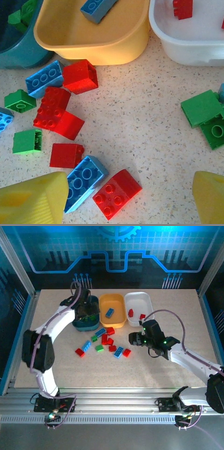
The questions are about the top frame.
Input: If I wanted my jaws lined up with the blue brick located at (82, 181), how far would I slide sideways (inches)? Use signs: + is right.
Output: -2.1
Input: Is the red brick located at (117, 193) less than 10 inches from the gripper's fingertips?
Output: Yes
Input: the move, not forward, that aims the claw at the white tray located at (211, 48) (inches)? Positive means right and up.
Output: (+3.3, +1.9)
